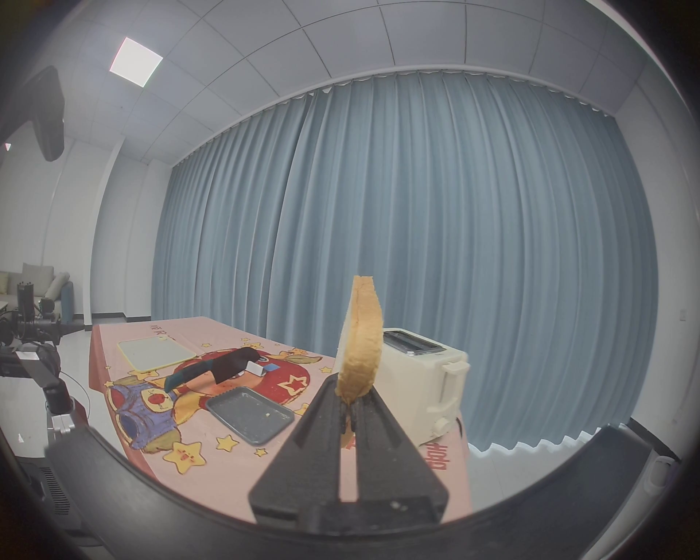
Any idea how far the spot at pixel 310,112 is from the spot at pixel 389,204, in centimeters? 120.2 centimetres
Any idea how far the spot at pixel 398,263 is from the spot at pixel 433,312, in centimeters? 33.1 centimetres
Any idea how far the spot at pixel 244,243 is from the spot at pixel 409,261, in centimeters? 131.5 centimetres
Work out how far the spot at pixel 341,196 is from the camera's viewpoint. (Unit: centimeters) 117.9 centimetres
Find the depth of the spot at pixel 409,261. (Unit: centimeters) 103.5 centimetres
Quick one: depth of the spot at pixel 389,204, in centimeters? 108.1 centimetres
